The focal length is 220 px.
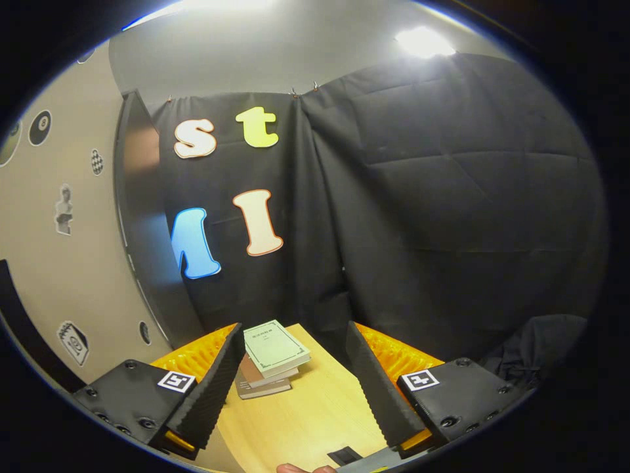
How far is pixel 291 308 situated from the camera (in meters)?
0.950

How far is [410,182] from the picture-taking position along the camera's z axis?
0.647 meters

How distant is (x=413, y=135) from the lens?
60.8 cm

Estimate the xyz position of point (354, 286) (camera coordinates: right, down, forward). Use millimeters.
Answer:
(169, 237, 842)

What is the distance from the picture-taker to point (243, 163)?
2.771 feet

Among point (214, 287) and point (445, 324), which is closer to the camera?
point (445, 324)

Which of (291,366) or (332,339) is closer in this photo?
(291,366)

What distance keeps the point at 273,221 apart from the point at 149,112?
87.6cm

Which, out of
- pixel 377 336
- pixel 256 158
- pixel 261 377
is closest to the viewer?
pixel 377 336

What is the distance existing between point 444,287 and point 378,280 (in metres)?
0.262

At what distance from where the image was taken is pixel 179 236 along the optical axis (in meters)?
0.677

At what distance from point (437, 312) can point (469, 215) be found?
1.273 ft

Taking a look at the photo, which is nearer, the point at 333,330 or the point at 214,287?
the point at 214,287

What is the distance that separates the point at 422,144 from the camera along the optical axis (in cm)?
59.1

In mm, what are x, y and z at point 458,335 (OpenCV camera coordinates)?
(532, 393, 544)

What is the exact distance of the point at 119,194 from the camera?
8.98 inches

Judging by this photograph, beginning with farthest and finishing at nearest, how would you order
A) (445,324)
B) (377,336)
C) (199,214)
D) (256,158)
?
(256,158) → (199,214) → (445,324) → (377,336)

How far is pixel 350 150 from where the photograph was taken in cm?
79.4

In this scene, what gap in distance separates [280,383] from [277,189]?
875 mm

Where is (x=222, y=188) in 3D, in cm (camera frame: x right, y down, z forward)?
(-38.2, -23.0, 79.5)

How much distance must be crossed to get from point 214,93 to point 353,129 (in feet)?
2.508

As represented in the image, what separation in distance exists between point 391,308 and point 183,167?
3.447 ft

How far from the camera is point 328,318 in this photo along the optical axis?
94.8 cm
